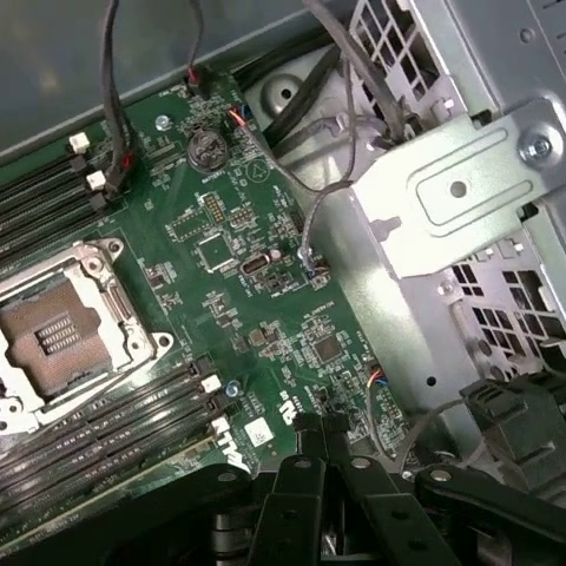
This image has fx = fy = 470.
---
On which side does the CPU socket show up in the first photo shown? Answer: left
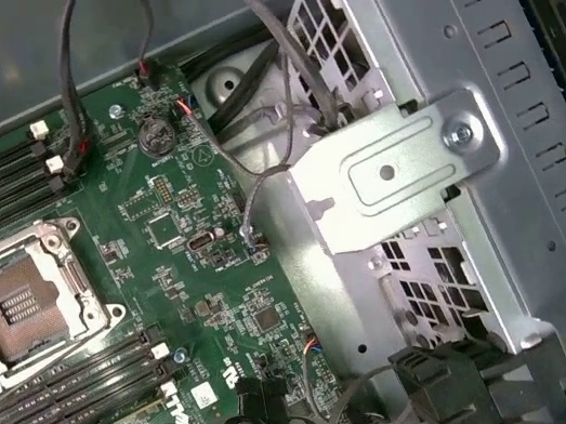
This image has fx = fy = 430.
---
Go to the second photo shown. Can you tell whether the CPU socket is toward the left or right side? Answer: left
